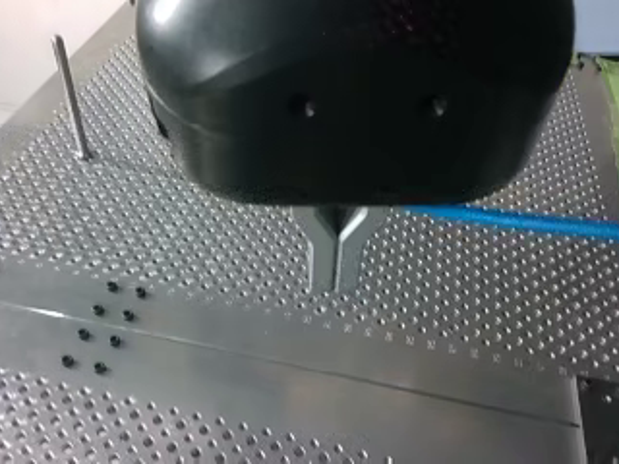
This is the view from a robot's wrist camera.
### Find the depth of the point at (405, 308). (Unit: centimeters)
58.7

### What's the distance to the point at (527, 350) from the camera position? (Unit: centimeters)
56.2

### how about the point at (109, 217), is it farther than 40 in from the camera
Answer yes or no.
No.

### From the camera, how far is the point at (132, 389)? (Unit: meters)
0.499

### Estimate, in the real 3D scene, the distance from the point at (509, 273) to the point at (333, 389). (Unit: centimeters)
24.4

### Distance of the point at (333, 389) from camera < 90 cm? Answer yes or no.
Yes.

